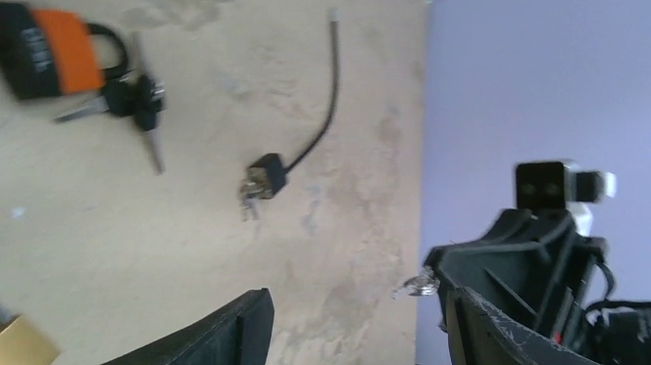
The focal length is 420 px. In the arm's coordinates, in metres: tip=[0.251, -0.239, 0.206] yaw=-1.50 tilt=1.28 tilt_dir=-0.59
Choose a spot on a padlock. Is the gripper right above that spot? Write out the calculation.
Padlock: pixel (8, 358)
Spot straight below the gripper: (45, 273)
Gap right in the picture ≈ -0.015 m
Gap up in the picture ≈ -0.044 m
Picture right, in the arm's axes = (cos(yaw), sin(yaw)) = (cos(-1.50), sin(-1.50)) = (0.071, -0.997)
Picture up, in the arm's axes = (-sin(yaw), cos(yaw)) = (0.997, 0.071)
Move = gap right · picture right + gap up · picture up = -0.015 · (0.071, -0.997) + (-0.044) · (0.997, 0.071) = (-0.045, 0.012) m
Goal = tip + move = (0.251, -0.239) + (-0.045, 0.012) = (0.206, -0.227) m
Length of the move = √((-0.045)² + 0.012²) = 0.047 m
Lined up (within 0.02 m)? 0.047 ≥ 0.02, so no
